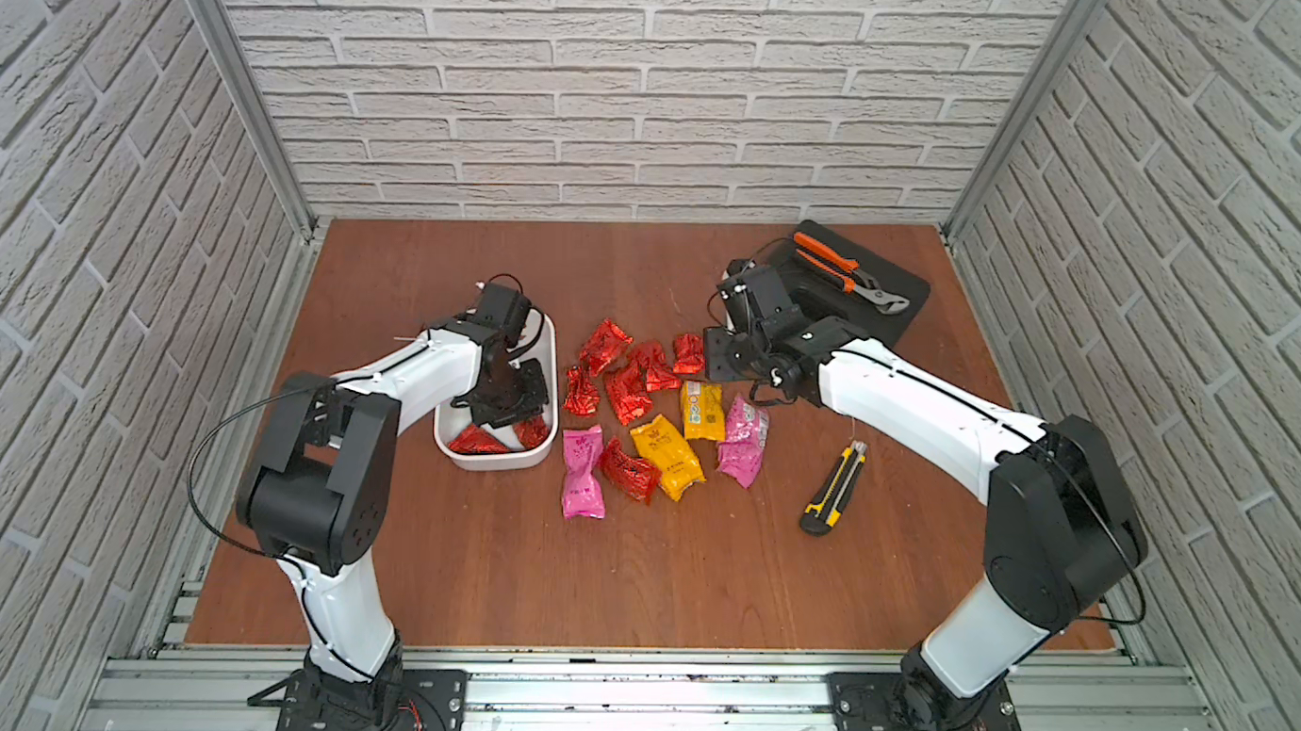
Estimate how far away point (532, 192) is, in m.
1.222
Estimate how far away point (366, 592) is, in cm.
60.1
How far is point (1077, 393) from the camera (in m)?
0.960
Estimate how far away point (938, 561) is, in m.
0.866
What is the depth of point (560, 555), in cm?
86.4
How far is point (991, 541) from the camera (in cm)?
49.2
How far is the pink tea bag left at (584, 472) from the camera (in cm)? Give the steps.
Opposite edges: (584, 427), (584, 516)
Real span ≈ 11.5 cm
Span in the image = 516 - 427 = 89 px
Focal length ≈ 680 px
Distance = focal length × real span / span in the image = 680 × 11.5 / 89 = 87.9 cm
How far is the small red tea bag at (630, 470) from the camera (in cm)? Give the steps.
Opposite edges: (605, 444), (655, 495)
Real span ≈ 9.2 cm
Span in the image = √((655 - 605)² + (495 - 444)²) = 71 px
Distance = focal length × real span / span in the image = 680 × 9.2 / 71 = 88.1 cm
